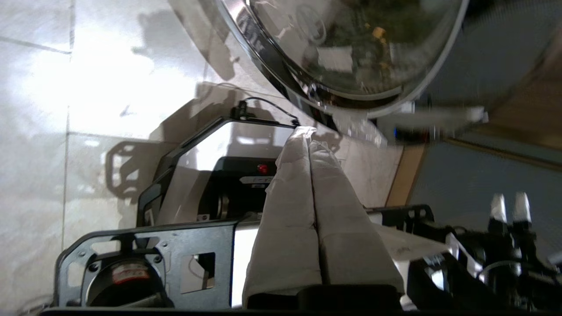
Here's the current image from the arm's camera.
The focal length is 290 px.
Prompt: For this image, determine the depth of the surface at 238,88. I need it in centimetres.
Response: Maybe 96.5 centimetres.

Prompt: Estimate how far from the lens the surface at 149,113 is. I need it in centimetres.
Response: Approximately 85.2 centimetres.

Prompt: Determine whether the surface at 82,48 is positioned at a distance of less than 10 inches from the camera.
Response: No.

